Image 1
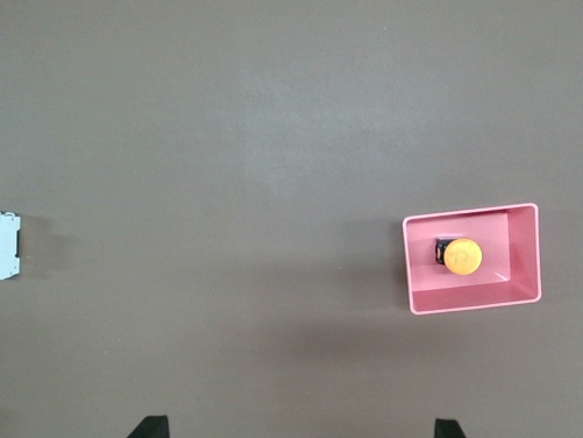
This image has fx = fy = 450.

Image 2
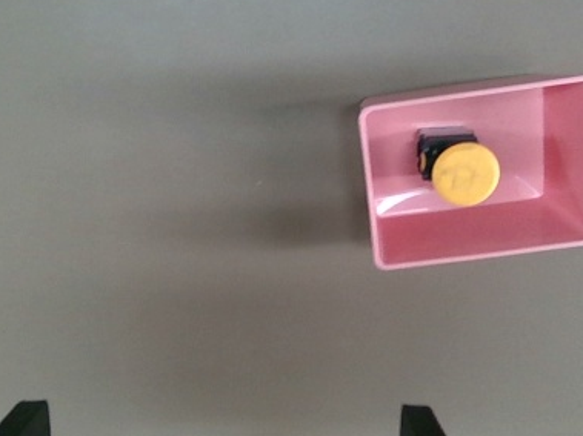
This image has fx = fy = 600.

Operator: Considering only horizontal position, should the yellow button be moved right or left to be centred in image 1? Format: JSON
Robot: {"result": "left"}
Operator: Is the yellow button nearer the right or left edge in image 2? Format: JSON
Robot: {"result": "right"}
